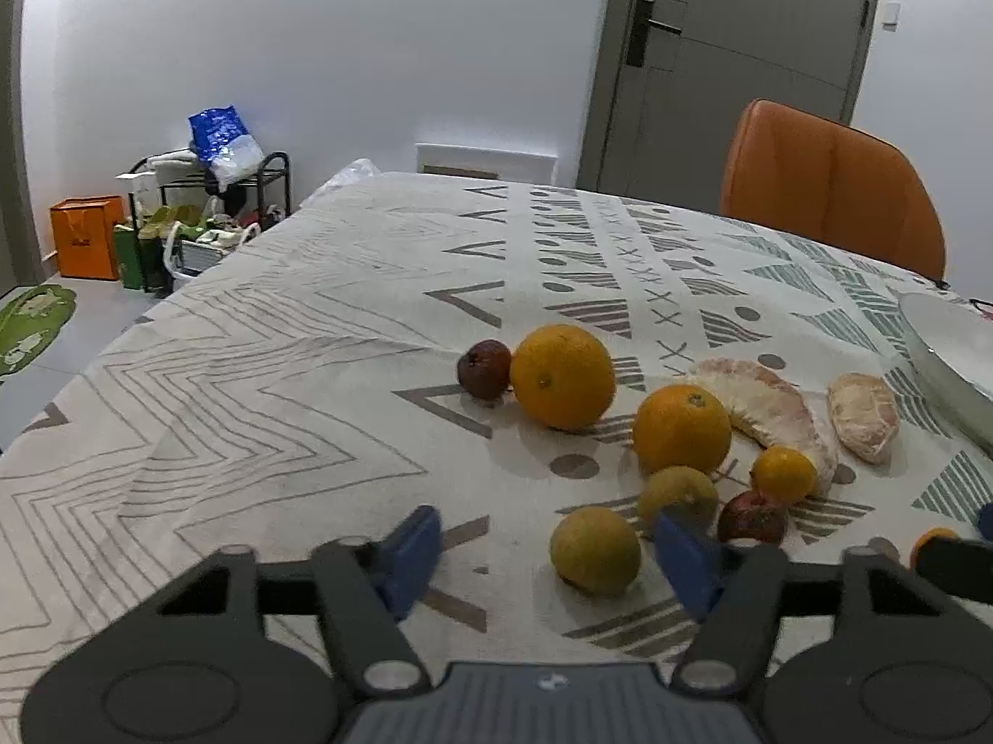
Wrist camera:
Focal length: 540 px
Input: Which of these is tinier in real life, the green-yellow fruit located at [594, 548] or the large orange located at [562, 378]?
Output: the green-yellow fruit
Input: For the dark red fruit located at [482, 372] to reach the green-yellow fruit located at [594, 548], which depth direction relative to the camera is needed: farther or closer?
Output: closer
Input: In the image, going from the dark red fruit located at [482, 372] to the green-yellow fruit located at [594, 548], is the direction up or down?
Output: down
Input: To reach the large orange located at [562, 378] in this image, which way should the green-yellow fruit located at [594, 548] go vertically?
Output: up
